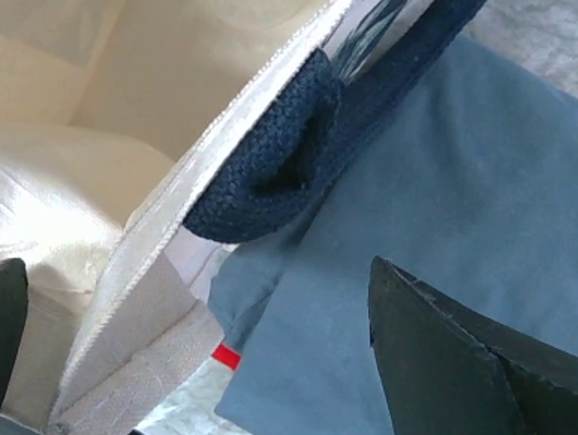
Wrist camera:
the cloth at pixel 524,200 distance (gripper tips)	8 in
